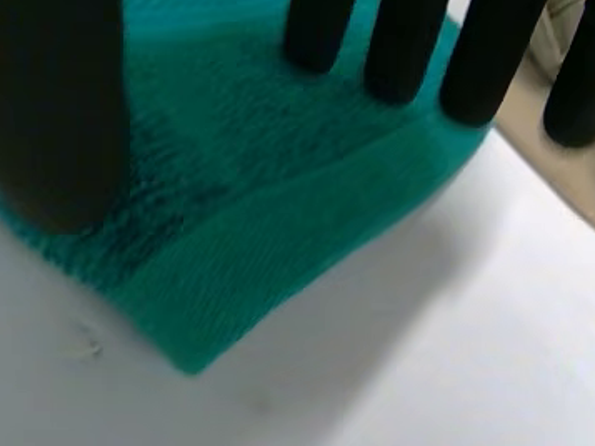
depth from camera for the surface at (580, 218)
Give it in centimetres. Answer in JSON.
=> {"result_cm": 24}
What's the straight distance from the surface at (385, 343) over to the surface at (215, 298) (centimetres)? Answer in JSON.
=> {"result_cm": 4}
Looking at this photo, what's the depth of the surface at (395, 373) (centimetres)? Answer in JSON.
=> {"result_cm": 16}
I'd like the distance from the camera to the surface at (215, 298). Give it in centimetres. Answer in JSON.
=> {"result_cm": 14}
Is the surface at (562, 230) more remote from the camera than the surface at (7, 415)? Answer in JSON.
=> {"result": true}
